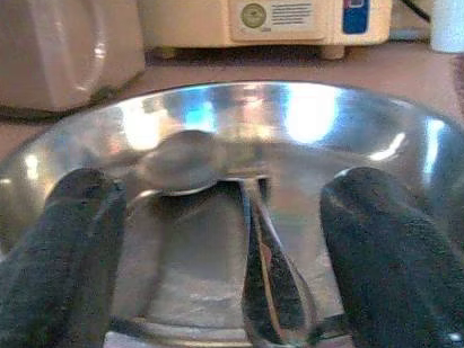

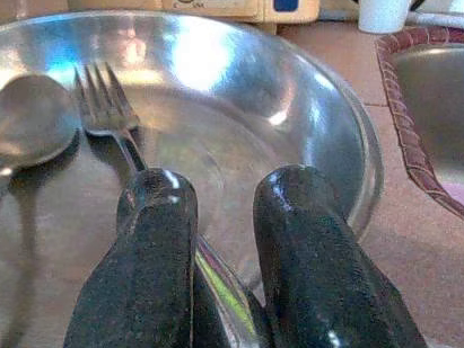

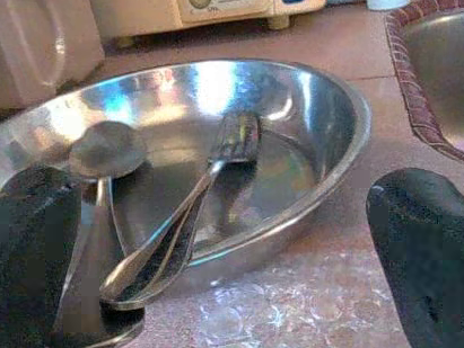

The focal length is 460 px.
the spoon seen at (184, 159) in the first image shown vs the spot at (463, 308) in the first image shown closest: The spot at (463, 308) in the first image shown
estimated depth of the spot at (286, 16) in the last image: 397 millimetres
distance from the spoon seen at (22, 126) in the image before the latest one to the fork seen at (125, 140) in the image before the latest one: 46 millimetres
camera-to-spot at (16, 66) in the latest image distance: 291 millimetres
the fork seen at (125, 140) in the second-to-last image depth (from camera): 192 millimetres
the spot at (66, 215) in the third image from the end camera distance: 79 millimetres
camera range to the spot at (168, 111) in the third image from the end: 231 millimetres
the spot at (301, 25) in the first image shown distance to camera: 352 millimetres
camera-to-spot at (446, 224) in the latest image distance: 75 millimetres
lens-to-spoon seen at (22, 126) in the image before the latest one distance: 189 millimetres
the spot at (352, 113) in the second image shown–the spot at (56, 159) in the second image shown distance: 120 millimetres
